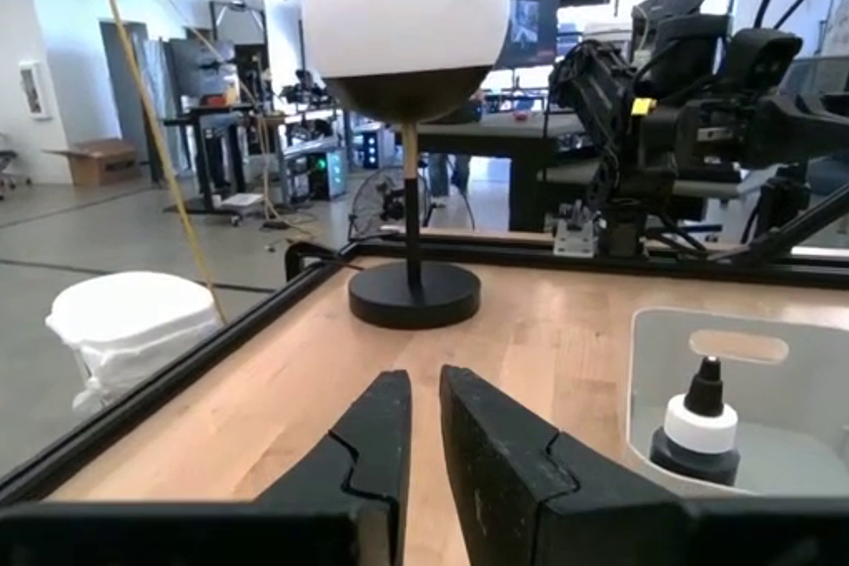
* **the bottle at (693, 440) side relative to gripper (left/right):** Right
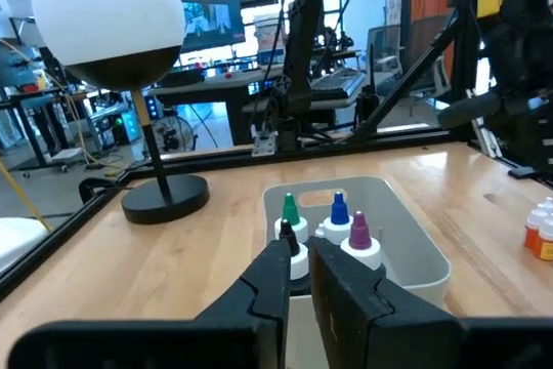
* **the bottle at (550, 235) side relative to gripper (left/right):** Right
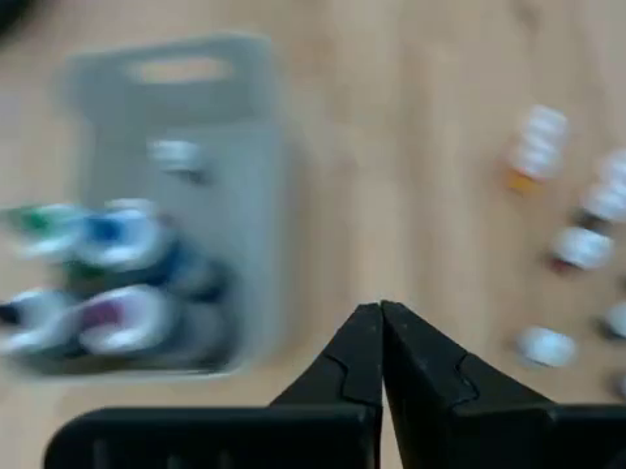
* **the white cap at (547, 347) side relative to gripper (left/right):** Right
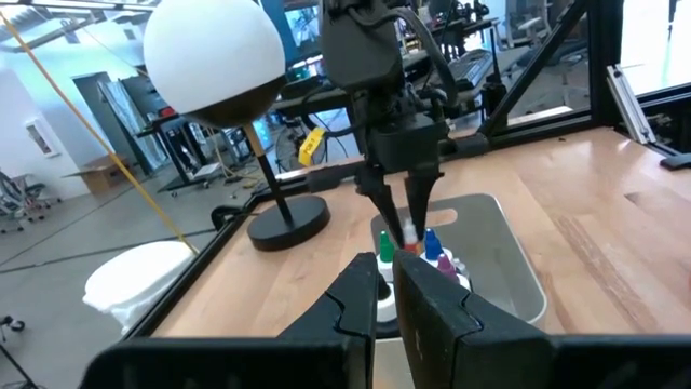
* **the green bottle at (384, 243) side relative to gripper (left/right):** Right
